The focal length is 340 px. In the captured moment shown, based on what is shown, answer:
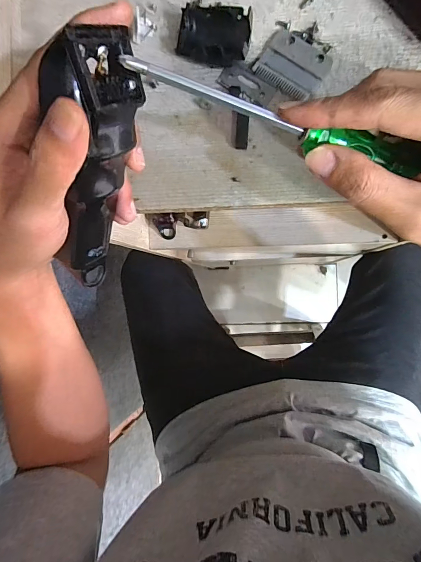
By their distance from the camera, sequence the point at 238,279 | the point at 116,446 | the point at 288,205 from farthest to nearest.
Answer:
the point at 238,279, the point at 116,446, the point at 288,205

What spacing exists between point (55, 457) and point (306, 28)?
43.0 cm

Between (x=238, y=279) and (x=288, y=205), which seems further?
(x=238, y=279)

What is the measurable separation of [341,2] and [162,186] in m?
0.178

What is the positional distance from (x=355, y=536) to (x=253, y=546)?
86mm

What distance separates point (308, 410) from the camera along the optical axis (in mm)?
490

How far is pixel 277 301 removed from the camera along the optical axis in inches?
44.99

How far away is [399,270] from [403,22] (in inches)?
16.07

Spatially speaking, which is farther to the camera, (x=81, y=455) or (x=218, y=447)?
(x=218, y=447)

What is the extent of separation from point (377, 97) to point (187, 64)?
0.518 ft

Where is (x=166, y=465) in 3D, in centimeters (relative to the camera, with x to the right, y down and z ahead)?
(-6.7, 28.9, 54.5)

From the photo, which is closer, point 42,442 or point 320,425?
point 42,442

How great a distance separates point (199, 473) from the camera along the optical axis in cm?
37.7

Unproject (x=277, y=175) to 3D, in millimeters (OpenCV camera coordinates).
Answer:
(48, -74, 240)

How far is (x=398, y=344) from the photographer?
52.3 centimetres

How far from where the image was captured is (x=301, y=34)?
0.779 feet

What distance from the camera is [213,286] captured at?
116.9cm

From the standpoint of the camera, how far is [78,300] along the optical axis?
0.723 meters

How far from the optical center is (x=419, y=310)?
1.813ft

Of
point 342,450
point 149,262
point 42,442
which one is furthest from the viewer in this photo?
point 149,262

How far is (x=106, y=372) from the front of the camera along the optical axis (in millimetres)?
836

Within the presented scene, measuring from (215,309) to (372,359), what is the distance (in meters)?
0.686

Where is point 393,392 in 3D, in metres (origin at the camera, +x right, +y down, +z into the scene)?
(0.280, 0.171, 0.506)
